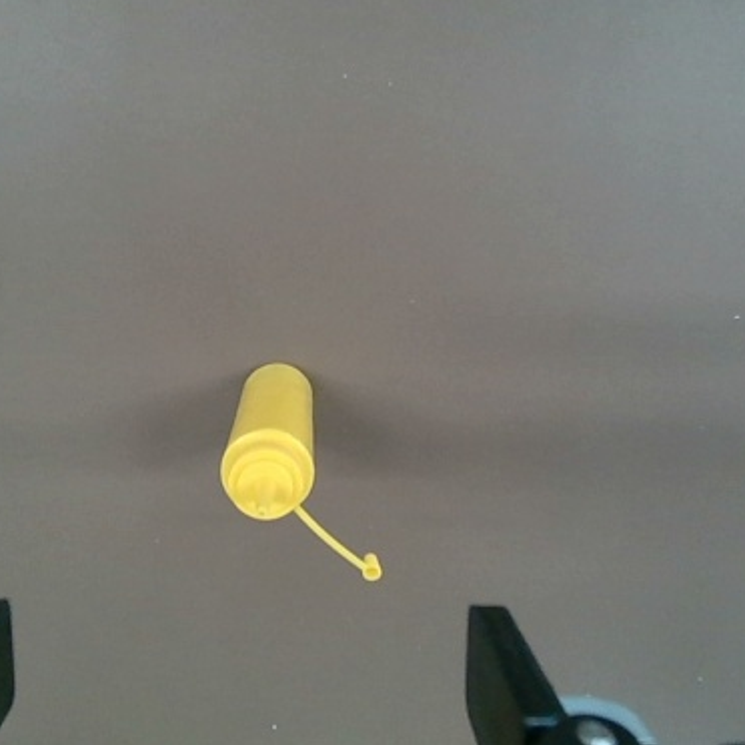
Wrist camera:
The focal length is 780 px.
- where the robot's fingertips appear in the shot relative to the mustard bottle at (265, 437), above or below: Below.
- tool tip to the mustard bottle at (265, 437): 22.3 cm.
